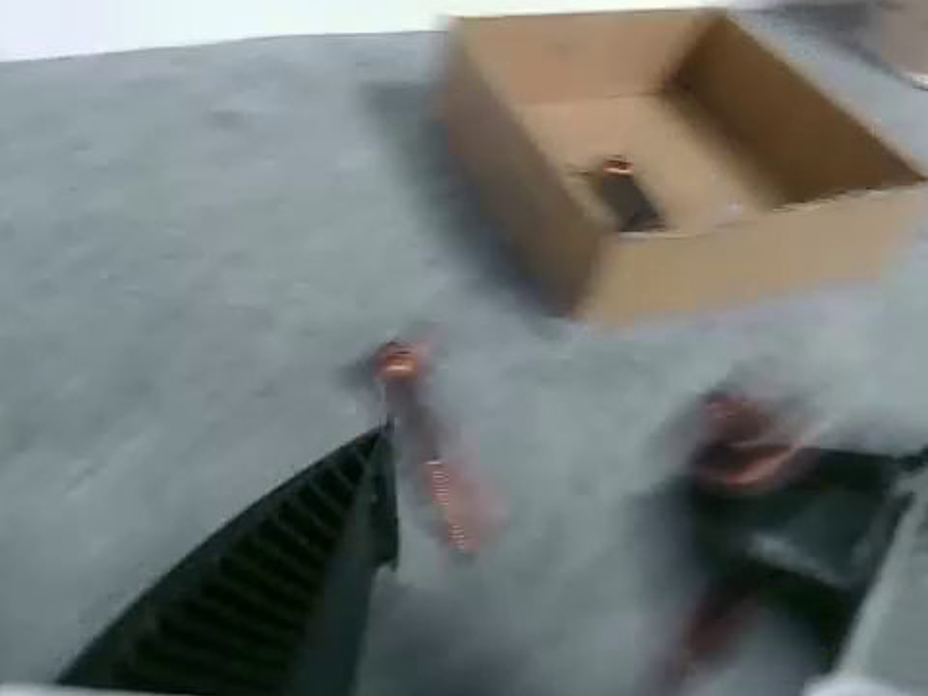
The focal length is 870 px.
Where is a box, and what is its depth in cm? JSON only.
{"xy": [760, 124], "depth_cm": 42.4}
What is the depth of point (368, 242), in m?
0.321
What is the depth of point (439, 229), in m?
0.330
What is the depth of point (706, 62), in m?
0.454
